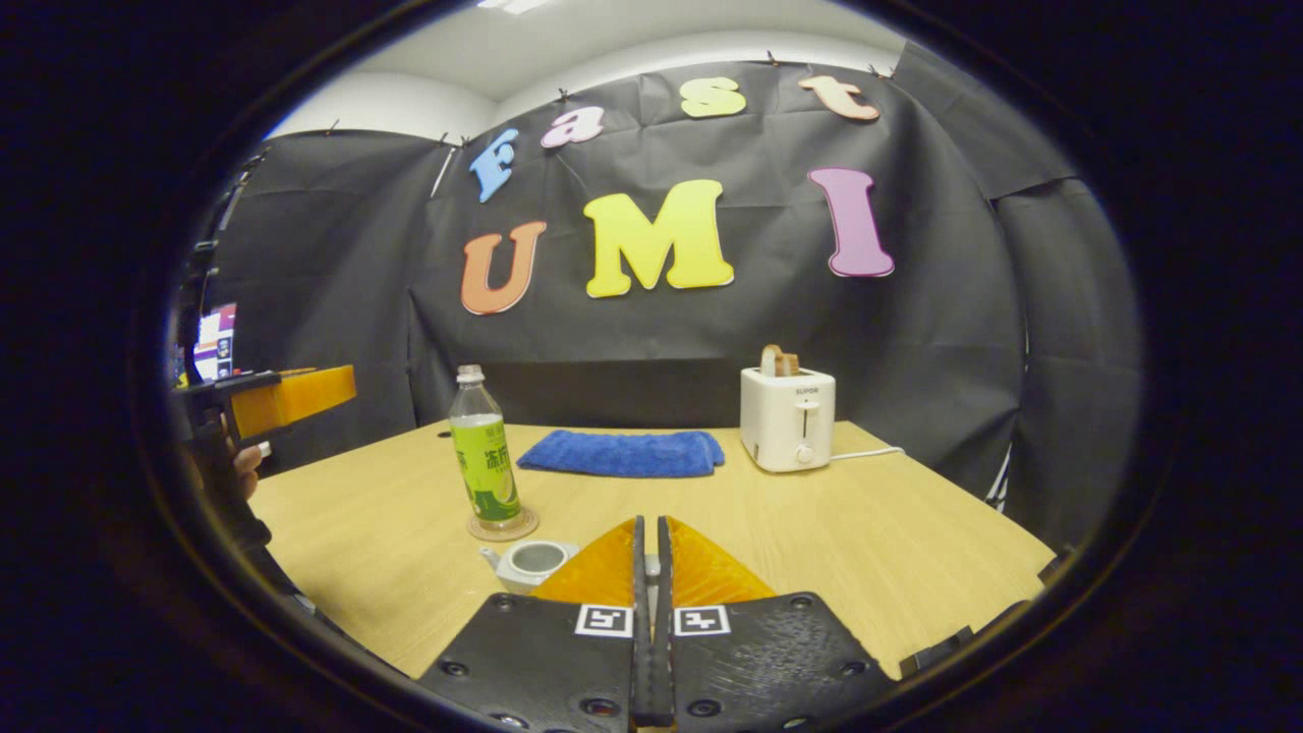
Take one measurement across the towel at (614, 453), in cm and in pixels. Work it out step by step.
Real span ≈ 38.3 cm
Edges: (523, 453), (723, 454)
Span in the image = √((723 - 523)² + (454 - 453)²) = 200 px
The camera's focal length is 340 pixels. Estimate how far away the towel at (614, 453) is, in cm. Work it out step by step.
Distance = focal length × real span / span in the image = 340 × 38.3 / 200 = 65.1 cm
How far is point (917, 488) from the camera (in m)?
0.34
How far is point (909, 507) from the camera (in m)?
0.30
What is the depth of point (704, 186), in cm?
66.3
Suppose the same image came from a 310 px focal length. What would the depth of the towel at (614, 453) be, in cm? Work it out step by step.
Distance = focal length × real span / span in the image = 310 × 38.3 / 200 = 59.4 cm
